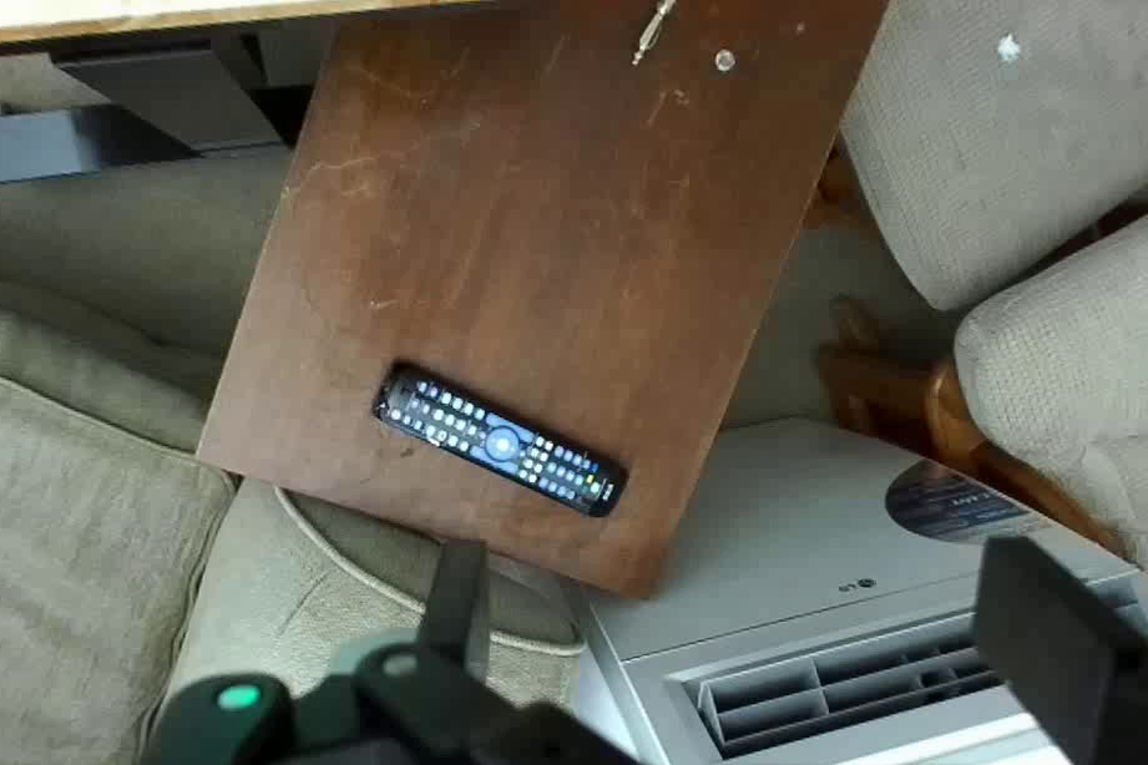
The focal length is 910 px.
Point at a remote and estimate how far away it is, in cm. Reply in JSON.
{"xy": [429, 409], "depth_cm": 72.3}
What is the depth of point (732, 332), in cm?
76.5
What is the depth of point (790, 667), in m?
0.62
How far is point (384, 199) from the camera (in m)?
0.70
